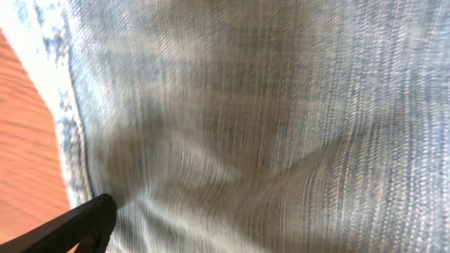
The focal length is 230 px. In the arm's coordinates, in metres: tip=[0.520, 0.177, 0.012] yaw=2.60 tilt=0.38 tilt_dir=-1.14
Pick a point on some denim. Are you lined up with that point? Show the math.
Denim: pixel (250, 112)
Going straight down, the gripper lands at: (234, 189)
Error right in the picture: about 0.006 m
Error up in the picture: about 0.039 m
Picture right, in the arm's axes = (cos(yaw), sin(yaw)) = (cos(2.60), sin(2.60)) = (-0.857, 0.516)
Picture up, in the arm's axes = (-sin(yaw), cos(yaw)) = (-0.516, -0.857)
Move = error right * picture right + error up * picture up = 0.006 * (-0.857, 0.516) + 0.039 * (-0.516, -0.857) = (-0.025, -0.030) m
Target = tip + move = (0.520, 0.177) + (-0.025, -0.030) = (0.495, 0.147) m
Length of the move = sqrt((-0.025)^2 + (-0.030)^2) = 0.039 m
Lined up (within 0.02 m)? 0.039 >= 0.02, so no
